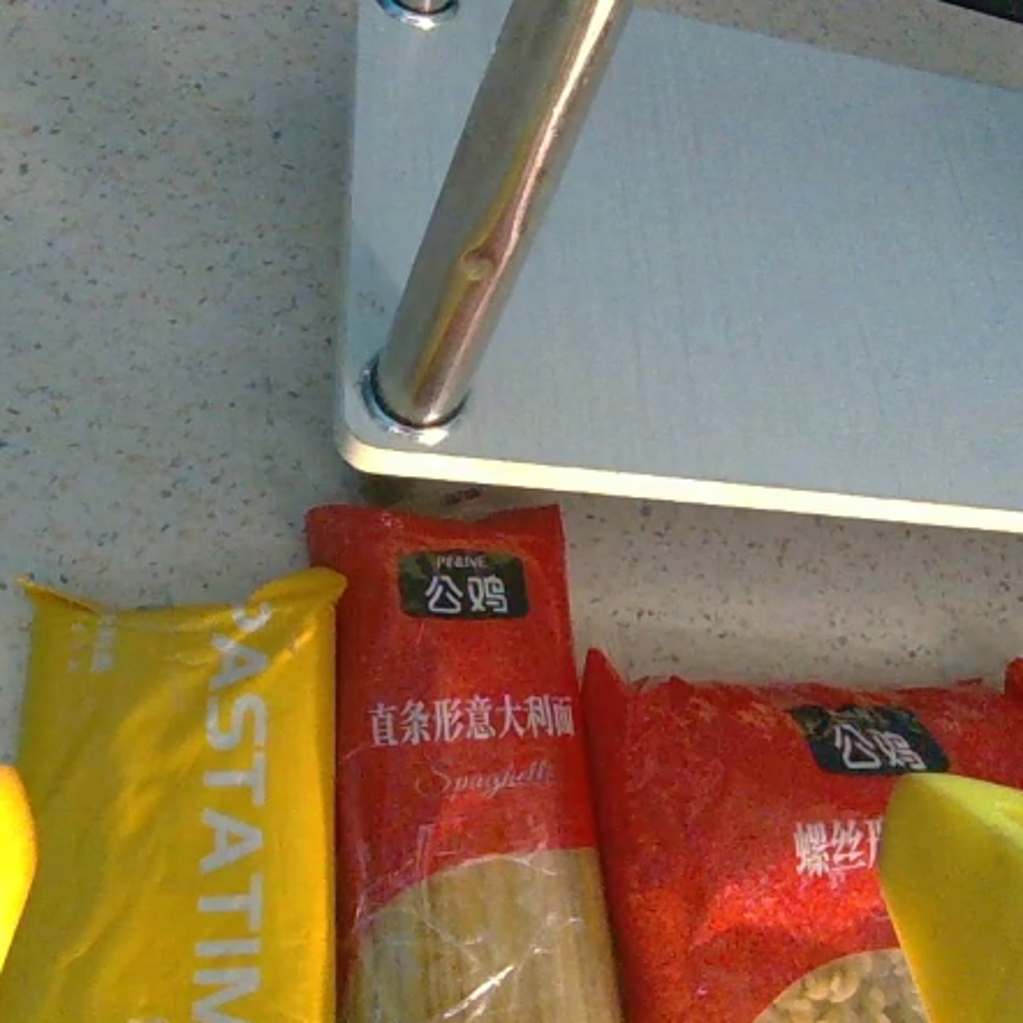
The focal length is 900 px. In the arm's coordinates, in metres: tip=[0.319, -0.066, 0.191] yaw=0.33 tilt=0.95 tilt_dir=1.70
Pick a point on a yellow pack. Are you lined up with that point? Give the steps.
Yellow pack: pixel (174, 744)
Where the gripper would land if it went straight down: (290, 877)
Error right in the picture ~ -0.033 m
Error up in the picture ~ 0.031 m
Picture right, in the arm's axes = (cos(yaw), sin(yaw)) = (cos(0.33), sin(0.33)) = (0.946, 0.324)
Picture up, in the arm's axes = (-sin(yaw), cos(yaw)) = (-0.324, 0.946)
Move = error right * picture right + error up * picture up = -0.033 * (0.946, 0.324) + 0.031 * (-0.324, 0.946) = (-0.041, 0.019) m
New position = tip + move = (0.319, -0.066) + (-0.041, 0.019) = (0.278, -0.047) m
Distance to move = sqrt((-0.041)**2 + 0.019**2) = 0.045 m
Lined up (within 0.02 m)? 0.045 >= 0.02, so no
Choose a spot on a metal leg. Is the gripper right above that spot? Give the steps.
Metal leg: pixel (570, 5)
Where the gripper would land if it went straight down: (290, 877)
Error right in the picture ~ 0.019 m
Error up in the picture ~ 0.131 m
Picture right, in the arm's axes = (cos(yaw), sin(yaw)) = (cos(0.33), sin(0.33)) = (0.946, 0.324)
Picture up, in the arm's axes = (-sin(yaw), cos(yaw)) = (-0.324, 0.946)
Move = error right * picture right + error up * picture up = 0.019 * (0.946, 0.324) + 0.131 * (-0.324, 0.946) = (-0.024, 0.130) m
New position = tip + move = (0.319, -0.066) + (-0.024, 0.130) = (0.295, 0.064) m
Distance to move = sqrt((-0.024)**2 + 0.130**2) = 0.132 m
Lined up (within 0.02 m)? 0.132 >= 0.02, so no
